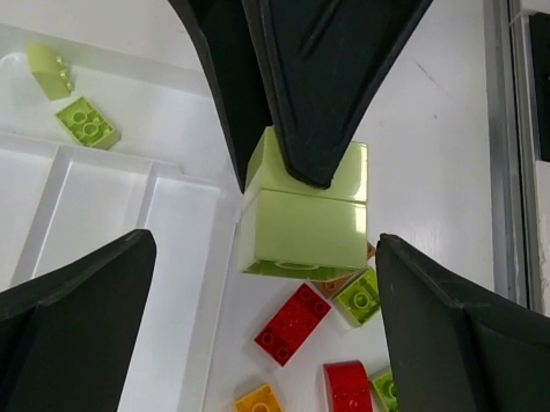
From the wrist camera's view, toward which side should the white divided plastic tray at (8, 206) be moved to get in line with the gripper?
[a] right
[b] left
a

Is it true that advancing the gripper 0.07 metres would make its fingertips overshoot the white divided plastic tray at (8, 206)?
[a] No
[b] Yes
a

